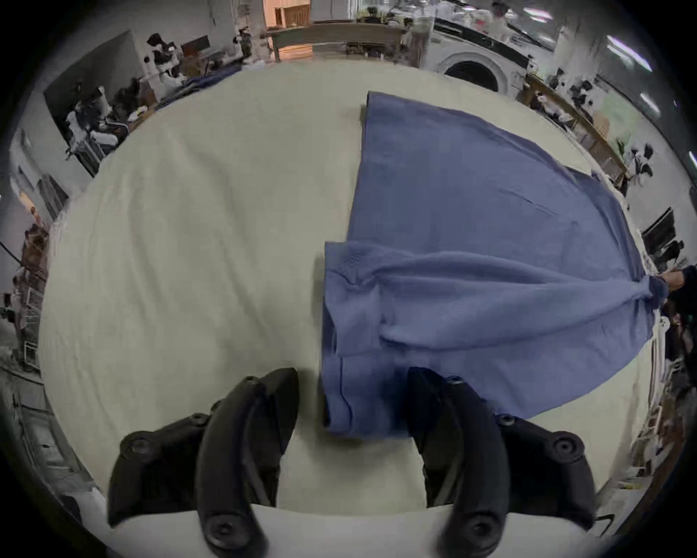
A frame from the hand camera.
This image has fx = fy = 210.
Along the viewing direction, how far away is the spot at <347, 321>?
About 135 millimetres from the camera.

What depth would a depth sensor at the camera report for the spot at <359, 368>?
It's 130 millimetres away.

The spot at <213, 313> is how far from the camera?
That's 107 millimetres.

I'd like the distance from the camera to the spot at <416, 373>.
I'd say 123 millimetres.

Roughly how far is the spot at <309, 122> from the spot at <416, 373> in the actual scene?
257 millimetres or so.

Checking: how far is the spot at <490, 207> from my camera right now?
The camera is 182 millimetres from the spot at <490, 207>.

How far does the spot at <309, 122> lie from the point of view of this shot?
Close to 183 millimetres.

